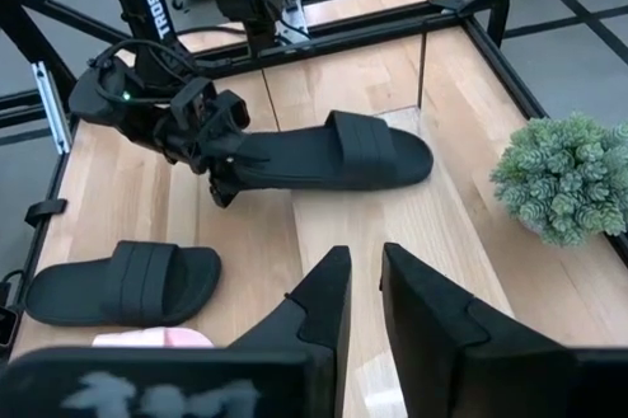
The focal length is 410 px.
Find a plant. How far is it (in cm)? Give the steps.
Location: (570, 177)
Endpoints: (560, 120), (582, 241)
Size in the image = √((582 - 560)² + (241 - 120)²) = 123 px
Actual size ≈ 12.5 cm
Distance = focal length · actual size / size in the image = 410 · 12.5 / 123 = 41.7 cm
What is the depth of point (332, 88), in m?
0.700
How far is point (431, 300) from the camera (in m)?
0.072
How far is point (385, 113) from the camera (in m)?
0.586
